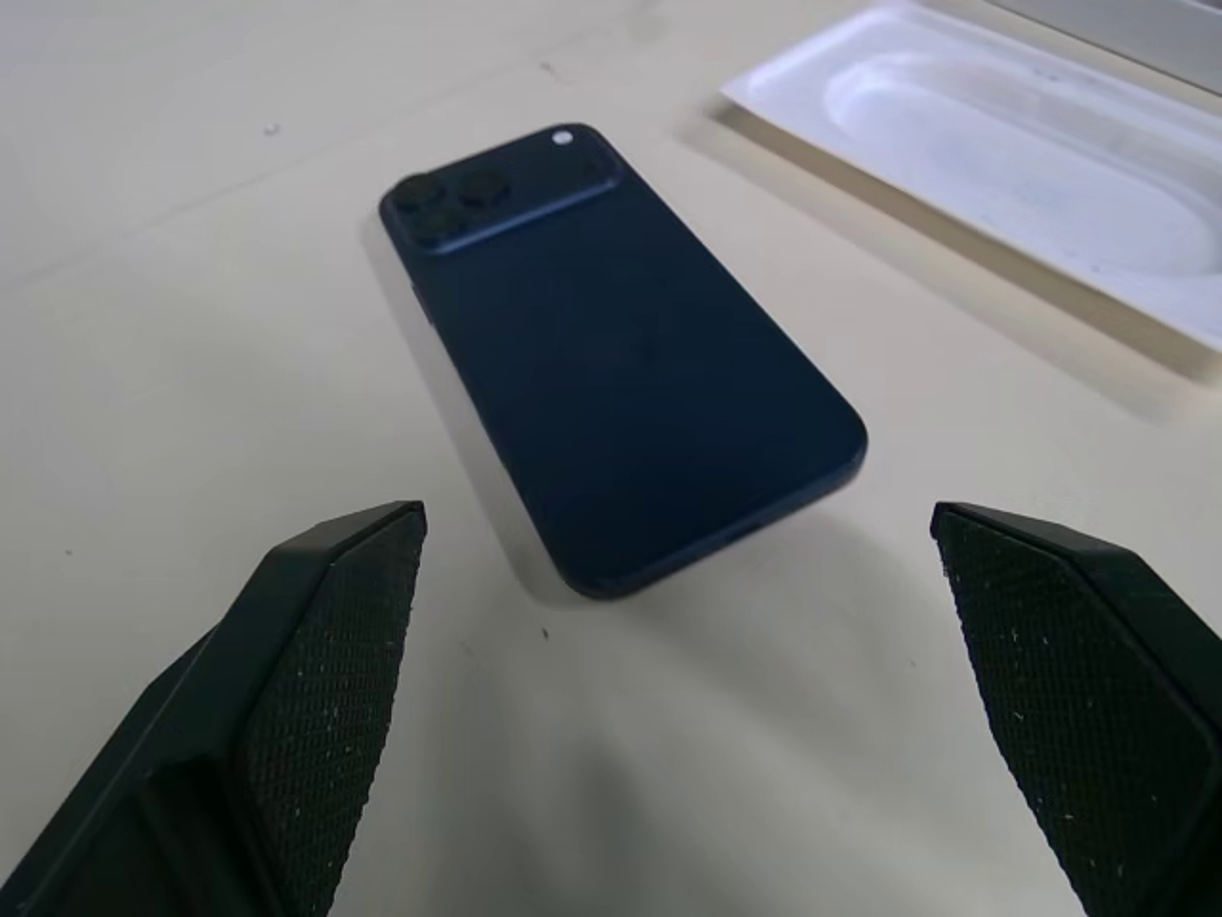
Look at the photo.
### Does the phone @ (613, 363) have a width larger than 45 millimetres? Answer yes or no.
yes

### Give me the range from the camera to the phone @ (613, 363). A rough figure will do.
177 millimetres

